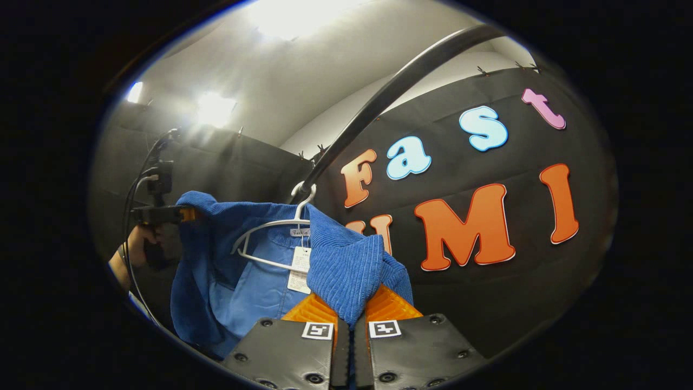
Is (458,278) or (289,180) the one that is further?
(289,180)

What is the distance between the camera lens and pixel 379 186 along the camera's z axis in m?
0.829

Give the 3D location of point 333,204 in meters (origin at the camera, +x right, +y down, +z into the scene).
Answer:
(-0.092, 0.038, 1.079)

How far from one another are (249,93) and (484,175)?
9.120 ft

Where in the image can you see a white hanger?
(270, 227)

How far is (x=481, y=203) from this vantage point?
460mm

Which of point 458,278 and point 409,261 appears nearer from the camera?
point 458,278

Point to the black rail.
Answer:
[390,92]

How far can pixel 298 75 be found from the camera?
5.279 ft

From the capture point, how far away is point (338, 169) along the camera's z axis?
3.593 feet

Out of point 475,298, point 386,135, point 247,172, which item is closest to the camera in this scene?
point 475,298

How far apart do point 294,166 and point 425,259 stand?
1.074m

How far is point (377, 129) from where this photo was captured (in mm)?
917

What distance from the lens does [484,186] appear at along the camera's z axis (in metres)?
0.459

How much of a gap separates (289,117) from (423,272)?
2771 mm

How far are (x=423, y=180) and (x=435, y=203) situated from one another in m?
0.122

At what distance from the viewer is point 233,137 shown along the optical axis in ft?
3.324

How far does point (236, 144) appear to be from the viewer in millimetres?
1025

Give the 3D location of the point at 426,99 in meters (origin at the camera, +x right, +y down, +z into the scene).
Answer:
(0.407, -0.588, 0.689)
